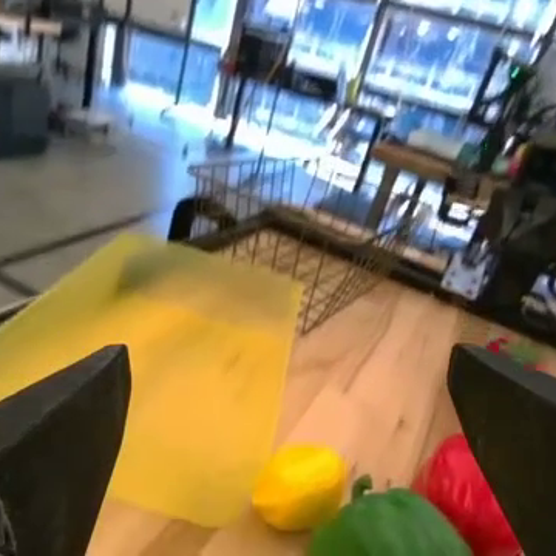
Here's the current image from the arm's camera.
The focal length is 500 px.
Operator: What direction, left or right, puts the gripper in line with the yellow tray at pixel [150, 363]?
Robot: left
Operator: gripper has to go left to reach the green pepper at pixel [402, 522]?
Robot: no
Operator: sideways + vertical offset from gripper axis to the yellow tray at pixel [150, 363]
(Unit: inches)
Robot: left 3.6 in, down 6.2 in
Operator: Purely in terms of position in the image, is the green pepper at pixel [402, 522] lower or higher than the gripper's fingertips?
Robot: lower
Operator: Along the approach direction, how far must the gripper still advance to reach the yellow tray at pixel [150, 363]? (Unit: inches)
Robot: approx. 11.2 in
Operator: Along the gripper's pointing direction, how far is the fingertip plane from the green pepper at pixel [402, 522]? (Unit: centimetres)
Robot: approx. 9.6 cm
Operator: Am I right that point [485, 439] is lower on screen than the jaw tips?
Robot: yes
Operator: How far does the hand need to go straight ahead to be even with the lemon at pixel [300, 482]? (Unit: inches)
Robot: approx. 5.6 in
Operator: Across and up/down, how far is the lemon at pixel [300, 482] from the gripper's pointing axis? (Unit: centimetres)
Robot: right 2.3 cm, down 15.8 cm
